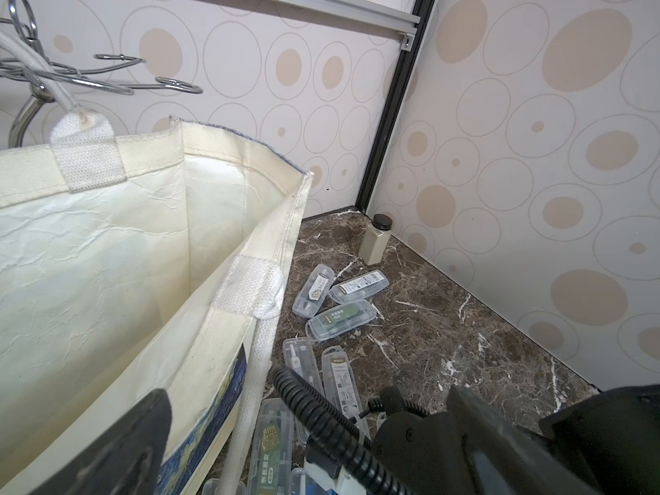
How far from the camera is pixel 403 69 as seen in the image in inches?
26.80

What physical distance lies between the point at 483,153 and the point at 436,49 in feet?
0.803

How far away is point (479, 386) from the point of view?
0.469 m

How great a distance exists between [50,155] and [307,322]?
380 mm

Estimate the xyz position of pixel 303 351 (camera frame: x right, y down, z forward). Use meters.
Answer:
(-0.043, 0.151, 0.428)

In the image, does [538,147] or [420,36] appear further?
[420,36]

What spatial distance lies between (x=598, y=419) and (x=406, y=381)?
31.7 cm

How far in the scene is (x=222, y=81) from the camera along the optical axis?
17.96 inches

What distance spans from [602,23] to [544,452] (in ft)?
2.154

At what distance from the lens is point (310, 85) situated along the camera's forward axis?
0.569m

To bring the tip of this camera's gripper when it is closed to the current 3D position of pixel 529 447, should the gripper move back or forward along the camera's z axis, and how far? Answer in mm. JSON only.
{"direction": "back", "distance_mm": 24}

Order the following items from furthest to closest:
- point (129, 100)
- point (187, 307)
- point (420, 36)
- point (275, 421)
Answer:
point (420, 36) > point (129, 100) > point (275, 421) > point (187, 307)

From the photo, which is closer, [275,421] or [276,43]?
[275,421]

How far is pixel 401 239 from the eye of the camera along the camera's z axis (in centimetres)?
84.0

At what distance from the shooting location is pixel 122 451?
6.7 cm

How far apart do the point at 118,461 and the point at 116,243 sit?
212 millimetres

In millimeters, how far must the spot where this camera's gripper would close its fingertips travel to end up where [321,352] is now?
369

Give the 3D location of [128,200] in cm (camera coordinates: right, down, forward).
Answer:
(-16.5, -3.6, 21.3)

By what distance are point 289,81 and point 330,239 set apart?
33.3cm

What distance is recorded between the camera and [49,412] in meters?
0.230

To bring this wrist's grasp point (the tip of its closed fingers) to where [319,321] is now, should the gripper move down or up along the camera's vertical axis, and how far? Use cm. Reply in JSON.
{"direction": "down", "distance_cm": 6.7}

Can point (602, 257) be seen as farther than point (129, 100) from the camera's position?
Yes

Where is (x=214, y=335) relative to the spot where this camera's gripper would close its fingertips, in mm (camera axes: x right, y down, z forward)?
(-56, -5, 52)

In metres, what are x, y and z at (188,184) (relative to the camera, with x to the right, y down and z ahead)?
(-0.141, -0.059, 0.264)

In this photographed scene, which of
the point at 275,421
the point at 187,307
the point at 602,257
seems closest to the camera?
the point at 187,307

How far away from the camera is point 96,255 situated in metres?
0.212

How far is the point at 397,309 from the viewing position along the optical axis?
1.826 feet
